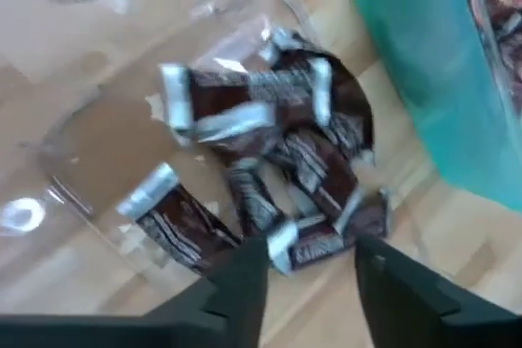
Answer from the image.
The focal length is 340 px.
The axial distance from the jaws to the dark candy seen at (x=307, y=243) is 2.9 in.
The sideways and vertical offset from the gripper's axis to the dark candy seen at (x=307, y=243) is 0.1 in to the right and 1.5 in down.
